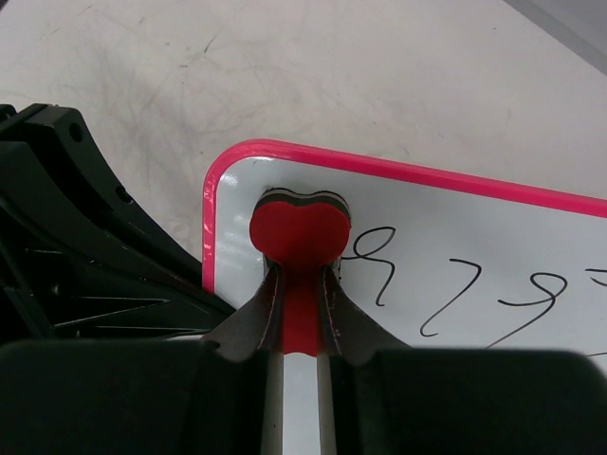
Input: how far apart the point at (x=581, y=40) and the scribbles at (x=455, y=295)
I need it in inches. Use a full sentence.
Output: The distance separating the point at (x=581, y=40) and the scribbles at (x=455, y=295) is roughly 13.5 inches.
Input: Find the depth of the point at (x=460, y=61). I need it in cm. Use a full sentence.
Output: From where the picture was taken, the point at (x=460, y=61) is about 35.0 centimeters away.
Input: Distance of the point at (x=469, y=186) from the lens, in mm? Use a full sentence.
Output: Looking through the camera, the point at (x=469, y=186) is about 143 millimeters away.
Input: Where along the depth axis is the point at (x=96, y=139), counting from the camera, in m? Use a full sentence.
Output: The point at (x=96, y=139) is at a depth of 0.338 meters.
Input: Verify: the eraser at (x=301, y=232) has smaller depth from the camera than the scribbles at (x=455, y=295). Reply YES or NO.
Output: YES
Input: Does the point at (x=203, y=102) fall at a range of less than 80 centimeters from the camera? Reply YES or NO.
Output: YES
